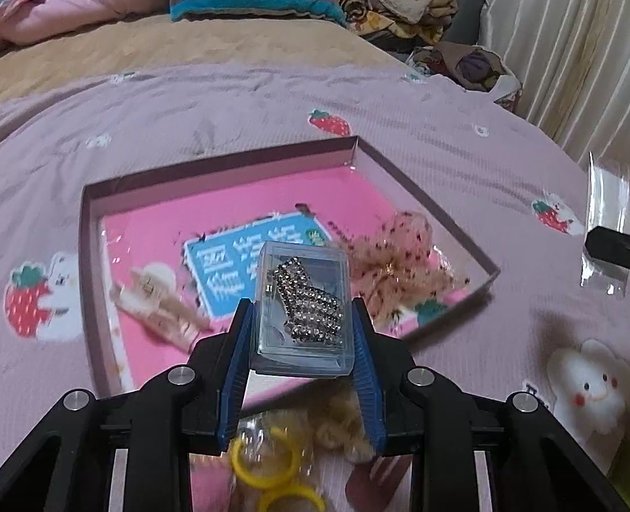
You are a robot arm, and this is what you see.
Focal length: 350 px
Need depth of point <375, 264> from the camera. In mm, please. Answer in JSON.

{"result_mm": 281}

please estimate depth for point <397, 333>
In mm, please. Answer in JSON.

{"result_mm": 261}

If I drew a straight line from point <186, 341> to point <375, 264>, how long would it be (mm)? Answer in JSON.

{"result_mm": 155}

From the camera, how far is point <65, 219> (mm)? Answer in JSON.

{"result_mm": 275}

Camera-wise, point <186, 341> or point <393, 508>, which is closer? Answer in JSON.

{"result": "point <393, 508>"}

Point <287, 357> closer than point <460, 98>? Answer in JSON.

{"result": true}

